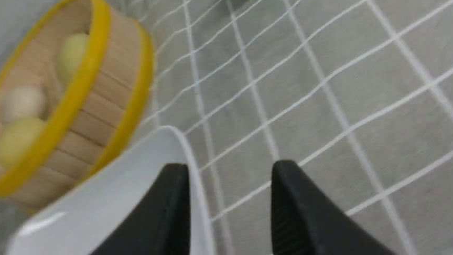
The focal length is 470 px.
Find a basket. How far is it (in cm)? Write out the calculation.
Location: (95, 115)
Edge pixels: (3, 197), (124, 16)
Size in pixels = sqrt((124 - 3)^2 + (197 - 16)^2) = 218 px
Actual size: about 19.7 cm
Depth = focal length * actual size / size in pixels = 470 * 19.7 / 218 = 42.5 cm
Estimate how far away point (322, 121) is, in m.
0.276
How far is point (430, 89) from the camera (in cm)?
23.8
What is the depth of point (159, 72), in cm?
44.0
